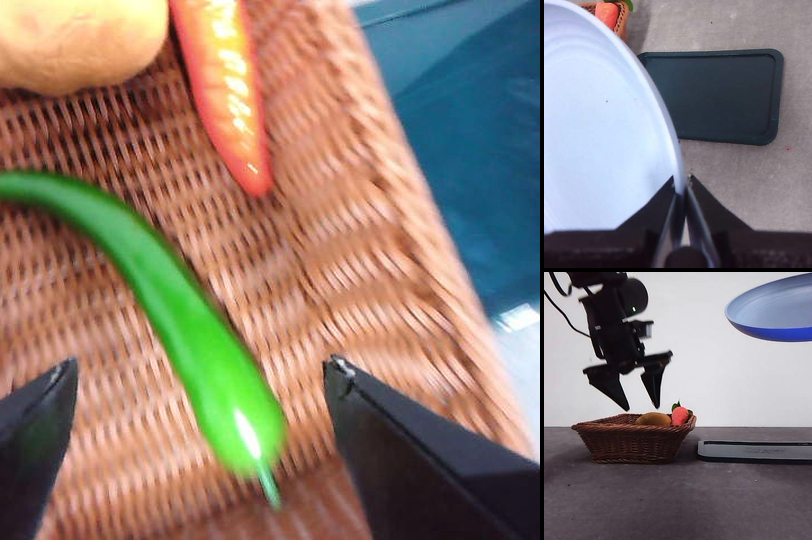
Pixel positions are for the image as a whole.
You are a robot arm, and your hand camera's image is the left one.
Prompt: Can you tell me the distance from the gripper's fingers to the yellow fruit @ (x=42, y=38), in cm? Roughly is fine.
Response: 13cm

